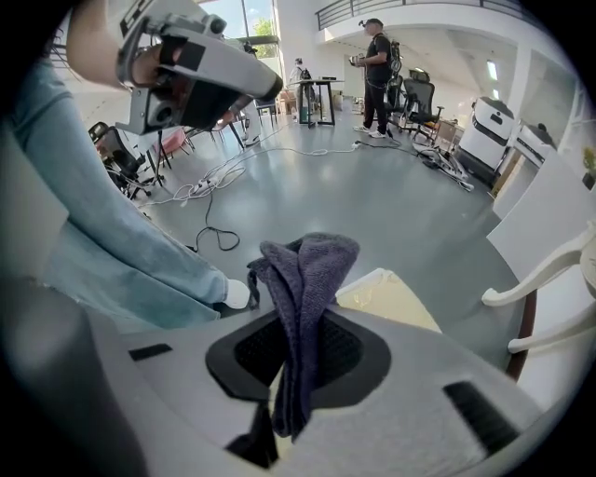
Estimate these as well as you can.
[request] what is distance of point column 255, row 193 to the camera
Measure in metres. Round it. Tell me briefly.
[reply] Maybe 0.94 m.
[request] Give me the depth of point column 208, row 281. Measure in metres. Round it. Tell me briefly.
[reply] 0.44 m, roughly.
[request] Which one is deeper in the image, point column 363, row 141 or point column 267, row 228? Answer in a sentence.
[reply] Point column 363, row 141 sits farther back.
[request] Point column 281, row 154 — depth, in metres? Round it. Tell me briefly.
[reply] Maybe 1.34 m.
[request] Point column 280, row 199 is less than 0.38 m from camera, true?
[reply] No
